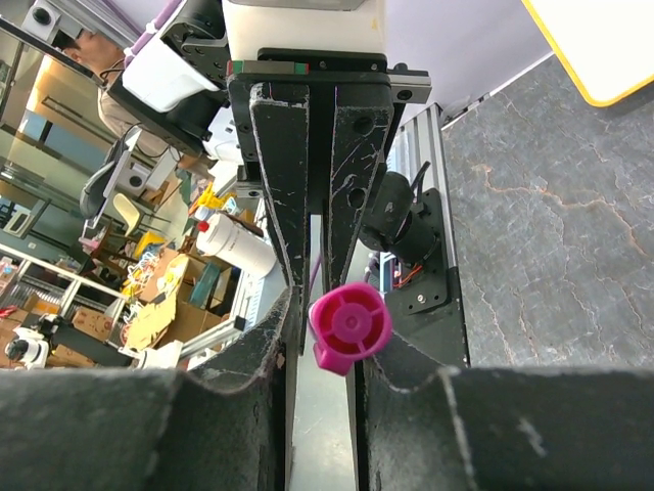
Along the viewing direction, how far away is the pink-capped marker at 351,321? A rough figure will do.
62 millimetres
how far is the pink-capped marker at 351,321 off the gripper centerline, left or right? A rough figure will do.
6 millimetres to the right
